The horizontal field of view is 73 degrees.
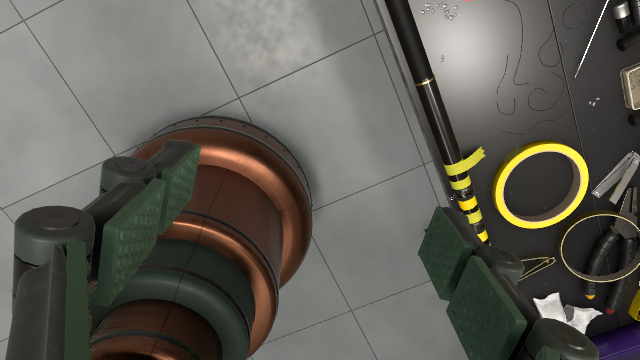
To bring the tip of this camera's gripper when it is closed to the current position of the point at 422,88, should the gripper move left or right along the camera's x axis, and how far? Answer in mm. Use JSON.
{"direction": "right", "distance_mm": 93}

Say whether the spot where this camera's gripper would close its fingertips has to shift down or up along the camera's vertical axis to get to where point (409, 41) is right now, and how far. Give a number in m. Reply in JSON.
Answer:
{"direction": "up", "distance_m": 0.132}

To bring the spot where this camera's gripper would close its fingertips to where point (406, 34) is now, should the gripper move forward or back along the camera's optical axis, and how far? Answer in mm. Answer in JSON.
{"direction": "forward", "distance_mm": 197}

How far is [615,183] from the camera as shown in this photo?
0.446m

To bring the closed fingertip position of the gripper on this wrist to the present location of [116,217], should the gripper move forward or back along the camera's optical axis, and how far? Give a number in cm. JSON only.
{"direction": "back", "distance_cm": 6.1}

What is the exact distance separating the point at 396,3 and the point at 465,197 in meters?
0.193

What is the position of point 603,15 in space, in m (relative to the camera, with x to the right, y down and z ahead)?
(0.249, -0.144, 0.383)

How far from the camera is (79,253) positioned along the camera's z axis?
0.093m

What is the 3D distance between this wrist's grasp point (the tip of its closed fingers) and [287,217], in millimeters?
905

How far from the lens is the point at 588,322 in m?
0.496

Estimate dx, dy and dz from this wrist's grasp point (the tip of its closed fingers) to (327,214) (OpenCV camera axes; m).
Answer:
(0.024, 0.088, 1.121)

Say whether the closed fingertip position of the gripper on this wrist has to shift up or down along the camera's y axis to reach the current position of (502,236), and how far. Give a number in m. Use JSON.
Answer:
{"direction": "down", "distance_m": 0.046}

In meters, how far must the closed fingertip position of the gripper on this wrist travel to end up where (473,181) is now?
0.314

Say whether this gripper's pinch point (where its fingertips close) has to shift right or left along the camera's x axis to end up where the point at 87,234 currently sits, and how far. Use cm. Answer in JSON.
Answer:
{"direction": "left", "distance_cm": 5.1}

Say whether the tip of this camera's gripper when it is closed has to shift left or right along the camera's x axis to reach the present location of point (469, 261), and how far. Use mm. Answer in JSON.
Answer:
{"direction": "right", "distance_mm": 52}

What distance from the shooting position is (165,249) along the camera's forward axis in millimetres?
747

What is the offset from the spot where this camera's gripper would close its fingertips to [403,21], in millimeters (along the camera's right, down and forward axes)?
(72, -146, 193)

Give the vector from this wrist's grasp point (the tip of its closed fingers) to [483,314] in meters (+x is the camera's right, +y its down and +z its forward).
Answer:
(0.051, 0.026, -0.040)
